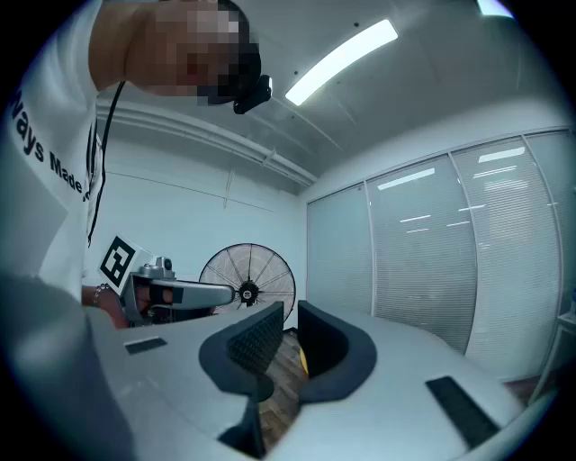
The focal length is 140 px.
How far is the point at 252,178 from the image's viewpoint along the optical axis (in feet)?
7.26

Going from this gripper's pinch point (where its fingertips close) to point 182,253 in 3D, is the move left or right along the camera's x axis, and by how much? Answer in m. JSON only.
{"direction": "left", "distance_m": 1.309}

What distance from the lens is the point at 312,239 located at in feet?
7.54

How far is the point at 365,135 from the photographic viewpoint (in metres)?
1.72

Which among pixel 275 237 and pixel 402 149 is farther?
pixel 275 237

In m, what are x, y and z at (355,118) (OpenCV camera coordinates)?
(1.174, -2.011, 1.826)

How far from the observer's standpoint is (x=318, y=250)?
2167 millimetres

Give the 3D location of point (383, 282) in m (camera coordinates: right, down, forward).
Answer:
(1.093, 0.570, 1.334)

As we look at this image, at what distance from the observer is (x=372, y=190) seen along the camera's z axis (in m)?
1.61

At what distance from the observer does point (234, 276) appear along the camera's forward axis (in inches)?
39.97

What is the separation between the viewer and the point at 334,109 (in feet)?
5.63

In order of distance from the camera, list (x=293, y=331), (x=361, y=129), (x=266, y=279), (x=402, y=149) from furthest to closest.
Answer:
(x=293, y=331)
(x=361, y=129)
(x=402, y=149)
(x=266, y=279)

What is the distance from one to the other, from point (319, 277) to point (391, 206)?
55.80 inches

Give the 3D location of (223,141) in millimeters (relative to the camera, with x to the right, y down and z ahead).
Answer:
(-867, -1210, 1507)

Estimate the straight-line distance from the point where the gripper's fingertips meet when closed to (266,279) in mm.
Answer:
1076

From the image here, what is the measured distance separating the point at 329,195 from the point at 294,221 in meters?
0.79

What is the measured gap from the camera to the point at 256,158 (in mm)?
1828

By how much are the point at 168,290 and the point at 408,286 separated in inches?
70.63

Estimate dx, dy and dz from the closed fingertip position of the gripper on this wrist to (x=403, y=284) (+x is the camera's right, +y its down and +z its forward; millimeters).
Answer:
(1243, 509, 1051)

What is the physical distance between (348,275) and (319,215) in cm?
107.8

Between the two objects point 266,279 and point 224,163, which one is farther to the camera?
point 224,163

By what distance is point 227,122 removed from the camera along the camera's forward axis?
185.3 centimetres

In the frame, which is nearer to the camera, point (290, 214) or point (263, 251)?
point (263, 251)

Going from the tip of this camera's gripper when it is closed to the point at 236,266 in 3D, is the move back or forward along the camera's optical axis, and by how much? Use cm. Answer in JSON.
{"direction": "forward", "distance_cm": 92.6}

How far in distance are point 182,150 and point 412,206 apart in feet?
10.42

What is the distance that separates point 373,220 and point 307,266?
127.5 centimetres

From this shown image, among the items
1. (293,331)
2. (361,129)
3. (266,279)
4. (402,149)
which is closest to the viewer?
(266,279)
